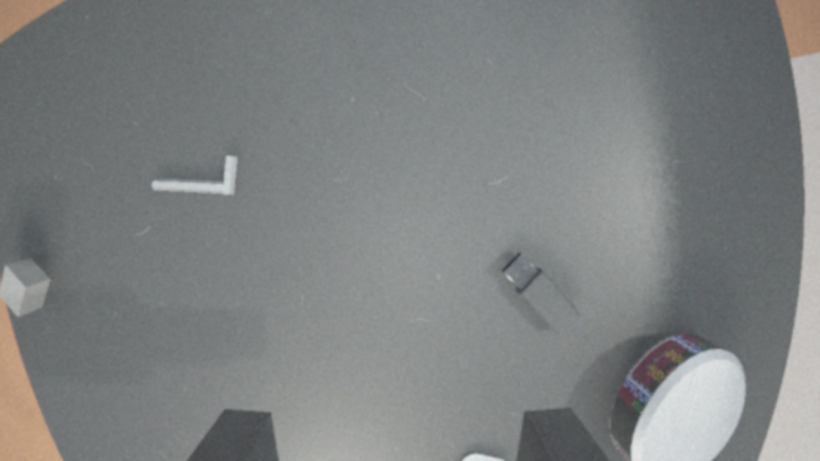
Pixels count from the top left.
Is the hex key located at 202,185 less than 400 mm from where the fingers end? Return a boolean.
True
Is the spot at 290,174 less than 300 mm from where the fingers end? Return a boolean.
True
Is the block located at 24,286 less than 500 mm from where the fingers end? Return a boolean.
True
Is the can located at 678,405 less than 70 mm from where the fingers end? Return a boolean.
False
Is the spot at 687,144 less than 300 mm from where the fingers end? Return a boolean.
True
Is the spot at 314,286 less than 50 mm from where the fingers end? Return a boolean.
False
